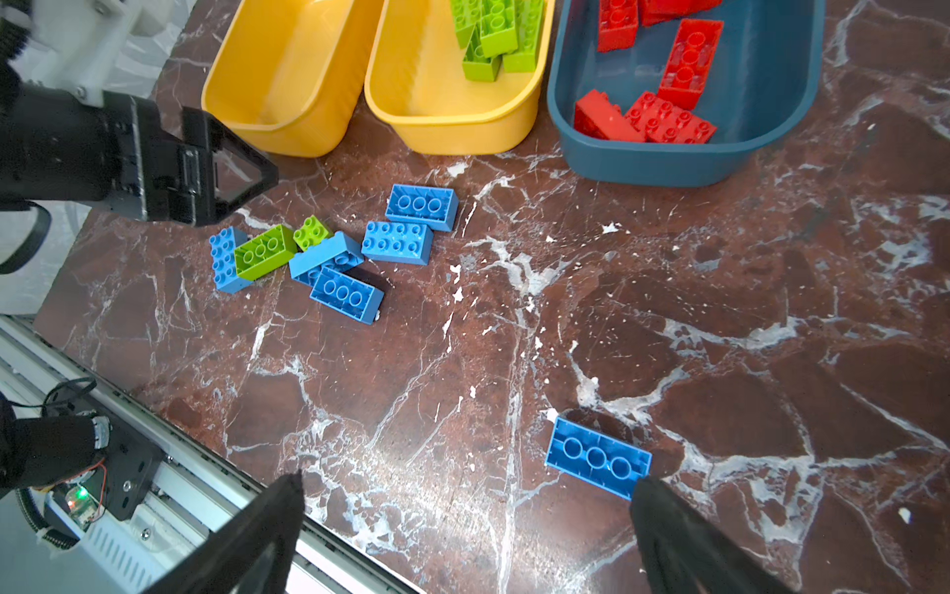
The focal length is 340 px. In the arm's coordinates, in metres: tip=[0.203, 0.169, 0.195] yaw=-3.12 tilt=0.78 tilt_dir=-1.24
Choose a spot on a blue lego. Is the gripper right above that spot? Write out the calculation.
Blue lego: pixel (585, 454)
Going straight down, the gripper lands at: (527, 430)
Offset right in the image ≈ 0.043 m
Offset up in the image ≈ -0.014 m
Image right, in the arm's axes = (cos(yaw), sin(yaw)) = (cos(-3.12), sin(-3.12)) = (-1.000, -0.022)
Image up, in the arm's axes = (-sin(yaw), cos(yaw)) = (0.022, -1.000)
Move = offset right × image right + offset up × image up = 0.043 × (-1.000, -0.022) + (-0.014) × (0.022, -1.000) = (-0.043, 0.013) m
Goal = tip + move = (0.203, 0.169) + (-0.043, 0.013) = (0.160, 0.182) m
Distance to move = √((-0.043)² + 0.013²) = 0.045 m
Lined up (within 0.02 m)? 0.045 ≥ 0.02, so no
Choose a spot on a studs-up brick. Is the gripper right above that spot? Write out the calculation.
Studs-up brick: pixel (225, 240)
Going straight down, the gripper lands at: (527, 430)
Offset right in the image ≈ -0.322 m
Offset up in the image ≈ 0.186 m
Image right, in the arm's axes = (cos(yaw), sin(yaw)) = (cos(-3.12), sin(-3.12)) = (-1.000, -0.022)
Image up, in the arm's axes = (-sin(yaw), cos(yaw)) = (0.022, -1.000)
Move = offset right × image right + offset up × image up = -0.322 × (-1.000, -0.022) + 0.186 × (0.022, -1.000) = (0.326, -0.179) m
Goal = tip + move = (0.203, 0.169) + (0.326, -0.179) = (0.529, -0.010) m
Distance to move = √(0.326² + (-0.179)²) = 0.372 m
Lined up (within 0.02 m)? 0.372 ≥ 0.02, so no
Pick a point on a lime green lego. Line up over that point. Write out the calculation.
Lime green lego: pixel (268, 250)
Going straight down, the gripper lands at: (527, 430)
Offset right in the image ≈ -0.264 m
Offset up in the image ≈ 0.169 m
Image right, in the arm's axes = (cos(yaw), sin(yaw)) = (cos(-3.12), sin(-3.12)) = (-1.000, -0.022)
Image up, in the arm's axes = (-sin(yaw), cos(yaw)) = (0.022, -1.000)
Move = offset right × image right + offset up × image up = -0.264 × (-1.000, -0.022) + 0.169 × (0.022, -1.000) = (0.268, -0.163) m
Goal = tip + move = (0.203, 0.169) + (0.268, -0.163) = (0.471, 0.006) m
Distance to move = √(0.268² + (-0.163)²) = 0.314 m
Lined up before moving (within 0.02 m)? 0.314 ≥ 0.02, so no
